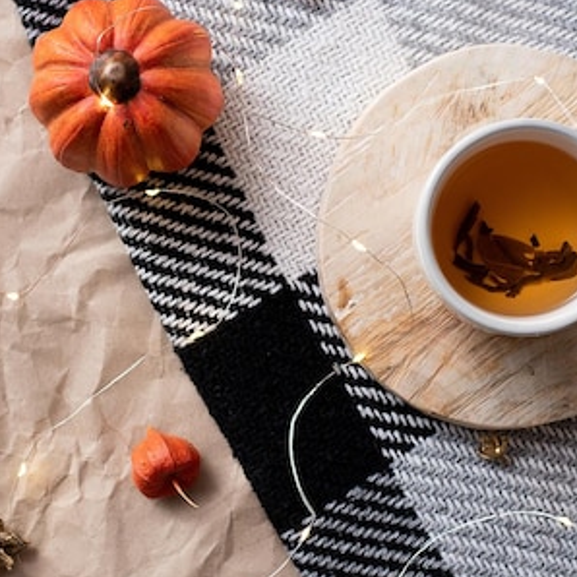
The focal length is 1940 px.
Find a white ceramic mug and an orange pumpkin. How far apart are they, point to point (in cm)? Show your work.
White ceramic mug: at (523, 254), depth ≈ 83.1 cm
Orange pumpkin: at (124, 88), depth ≈ 82.4 cm
Gap across the image ≈ 18.4 cm
Depth gap = 83.1 - 82.4 = 0.7 cm
Straight-line distance = √(gap across the image² + depth gap²) = √(18.4² + 0.7²) = 18.4 cm
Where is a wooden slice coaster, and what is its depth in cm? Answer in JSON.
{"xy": [395, 273], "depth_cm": 83.8}
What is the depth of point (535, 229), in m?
0.835
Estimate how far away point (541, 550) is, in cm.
87.5
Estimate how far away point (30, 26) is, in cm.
89.2
